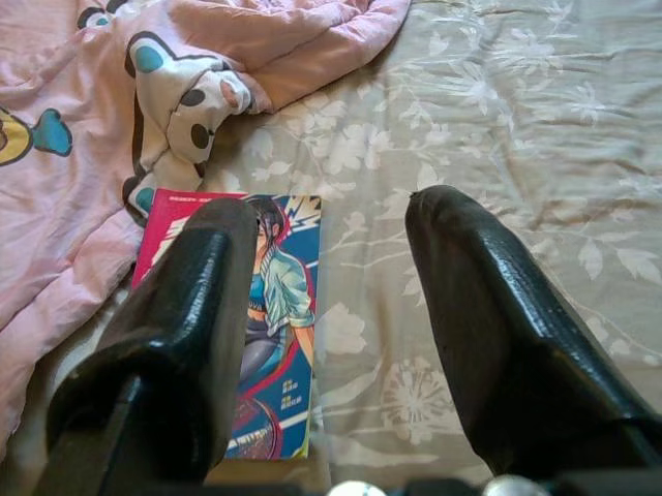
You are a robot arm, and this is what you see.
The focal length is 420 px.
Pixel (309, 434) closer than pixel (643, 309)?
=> yes
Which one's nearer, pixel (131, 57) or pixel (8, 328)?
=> pixel (8, 328)
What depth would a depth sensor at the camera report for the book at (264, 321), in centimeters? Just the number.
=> 31.0
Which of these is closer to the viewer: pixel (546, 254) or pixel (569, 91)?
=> pixel (546, 254)
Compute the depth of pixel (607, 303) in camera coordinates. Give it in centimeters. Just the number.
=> 33.4
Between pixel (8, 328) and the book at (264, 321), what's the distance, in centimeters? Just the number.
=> 17.7
